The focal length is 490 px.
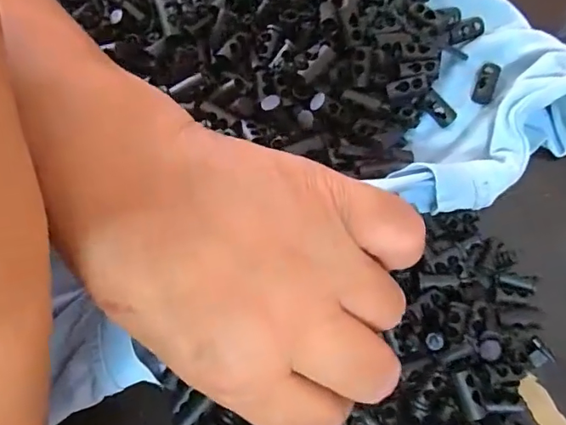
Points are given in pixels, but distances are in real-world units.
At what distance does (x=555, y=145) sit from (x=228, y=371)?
0.609 feet

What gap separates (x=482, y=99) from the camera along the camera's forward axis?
23.2 centimetres

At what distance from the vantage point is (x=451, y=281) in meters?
0.194

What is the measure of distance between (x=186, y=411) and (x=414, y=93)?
16.7cm

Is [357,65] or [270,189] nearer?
[270,189]

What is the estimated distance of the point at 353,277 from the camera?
0.466ft

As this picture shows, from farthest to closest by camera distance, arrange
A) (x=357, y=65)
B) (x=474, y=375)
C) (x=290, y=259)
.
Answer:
1. (x=357, y=65)
2. (x=474, y=375)
3. (x=290, y=259)

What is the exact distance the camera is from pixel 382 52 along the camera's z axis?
22.3cm

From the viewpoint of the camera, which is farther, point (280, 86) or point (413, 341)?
point (280, 86)

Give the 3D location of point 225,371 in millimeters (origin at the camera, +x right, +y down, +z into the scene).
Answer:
(-16, 43, 131)

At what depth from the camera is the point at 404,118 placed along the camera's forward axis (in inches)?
8.71

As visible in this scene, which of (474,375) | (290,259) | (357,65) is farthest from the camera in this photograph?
(357,65)

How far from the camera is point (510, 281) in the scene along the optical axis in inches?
8.14

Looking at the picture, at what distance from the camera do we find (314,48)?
22.0cm

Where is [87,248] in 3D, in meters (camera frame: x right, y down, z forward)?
(-0.055, 0.010, 0.137)

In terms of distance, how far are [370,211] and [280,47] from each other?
0.116m

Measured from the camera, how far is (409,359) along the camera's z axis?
0.186 meters

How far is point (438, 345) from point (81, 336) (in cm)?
14.1

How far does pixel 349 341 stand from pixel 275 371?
0.90 inches

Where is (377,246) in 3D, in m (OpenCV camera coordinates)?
(0.028, 0.010, 0.144)

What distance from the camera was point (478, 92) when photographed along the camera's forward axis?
23.1 cm
